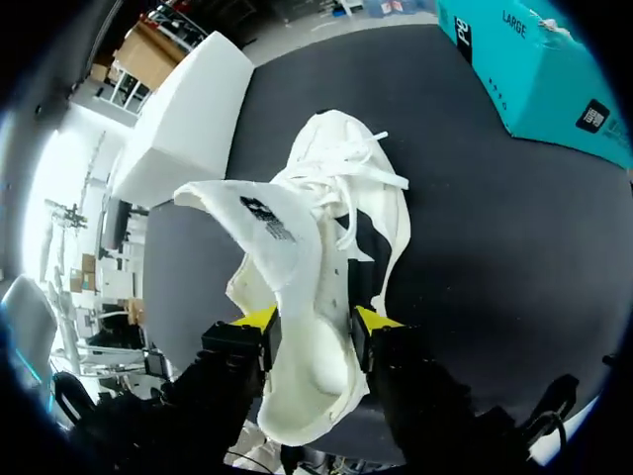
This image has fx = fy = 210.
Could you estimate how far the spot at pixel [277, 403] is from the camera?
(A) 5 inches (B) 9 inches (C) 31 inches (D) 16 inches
A
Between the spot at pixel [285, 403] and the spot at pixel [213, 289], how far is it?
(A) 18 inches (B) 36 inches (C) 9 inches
C
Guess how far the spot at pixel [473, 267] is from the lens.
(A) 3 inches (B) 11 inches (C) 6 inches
C
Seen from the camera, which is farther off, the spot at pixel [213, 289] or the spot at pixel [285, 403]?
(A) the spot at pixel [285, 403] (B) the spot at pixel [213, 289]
B
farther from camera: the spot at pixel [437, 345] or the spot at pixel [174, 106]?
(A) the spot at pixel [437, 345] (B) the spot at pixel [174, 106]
B
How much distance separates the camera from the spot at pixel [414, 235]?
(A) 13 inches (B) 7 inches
B
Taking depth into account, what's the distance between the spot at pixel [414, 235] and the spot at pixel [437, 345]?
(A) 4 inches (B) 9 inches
A
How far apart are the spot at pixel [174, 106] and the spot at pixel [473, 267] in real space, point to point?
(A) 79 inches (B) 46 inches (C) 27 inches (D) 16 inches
D
